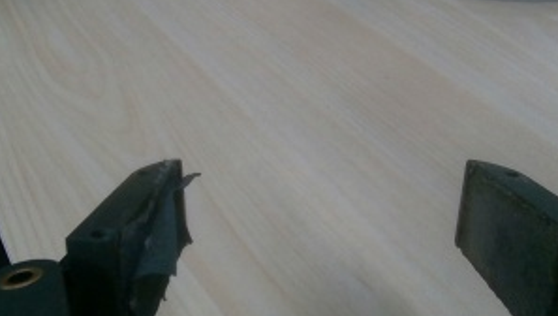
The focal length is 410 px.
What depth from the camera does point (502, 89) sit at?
18.1cm

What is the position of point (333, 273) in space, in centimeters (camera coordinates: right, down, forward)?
(1.9, 4.1, 14.4)

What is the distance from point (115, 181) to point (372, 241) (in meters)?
0.108

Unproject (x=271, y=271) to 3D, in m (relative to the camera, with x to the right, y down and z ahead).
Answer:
(-0.003, 0.041, 0.147)

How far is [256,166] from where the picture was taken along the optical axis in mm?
172

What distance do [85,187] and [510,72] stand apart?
196mm

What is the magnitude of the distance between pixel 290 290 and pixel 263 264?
1.4 cm

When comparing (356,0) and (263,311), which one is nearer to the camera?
(263,311)

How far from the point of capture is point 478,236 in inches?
3.63

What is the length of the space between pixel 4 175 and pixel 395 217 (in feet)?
0.554

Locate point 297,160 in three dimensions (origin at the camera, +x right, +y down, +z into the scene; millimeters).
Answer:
(8, 1, 171)

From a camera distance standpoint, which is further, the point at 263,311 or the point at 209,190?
the point at 209,190

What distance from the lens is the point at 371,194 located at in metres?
0.159

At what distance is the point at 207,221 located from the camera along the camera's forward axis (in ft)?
0.525

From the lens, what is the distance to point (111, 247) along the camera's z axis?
0.211 ft

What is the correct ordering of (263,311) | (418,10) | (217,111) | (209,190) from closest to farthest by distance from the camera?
(263,311)
(209,190)
(217,111)
(418,10)

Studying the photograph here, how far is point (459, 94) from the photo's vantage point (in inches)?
7.14

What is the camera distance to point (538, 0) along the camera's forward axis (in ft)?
0.687

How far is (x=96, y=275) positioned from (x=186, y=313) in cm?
8.4

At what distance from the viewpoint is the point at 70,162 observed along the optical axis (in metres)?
0.182

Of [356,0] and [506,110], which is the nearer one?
[506,110]

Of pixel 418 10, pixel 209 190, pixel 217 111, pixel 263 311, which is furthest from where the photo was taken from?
pixel 418 10

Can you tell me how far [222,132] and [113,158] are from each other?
0.049 metres
